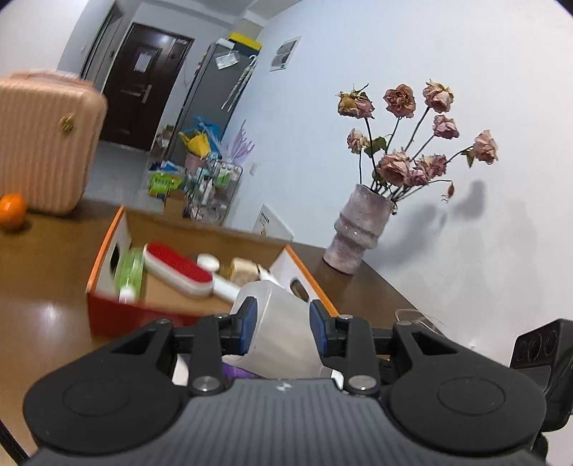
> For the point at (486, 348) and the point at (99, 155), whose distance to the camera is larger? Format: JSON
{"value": "point at (99, 155)"}
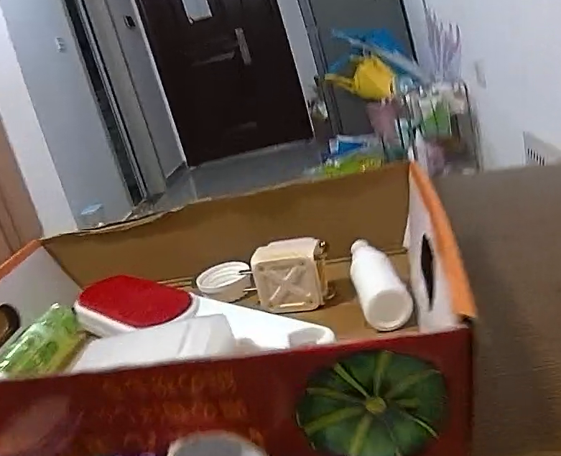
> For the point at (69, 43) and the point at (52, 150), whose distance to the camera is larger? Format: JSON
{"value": "point at (69, 43)"}
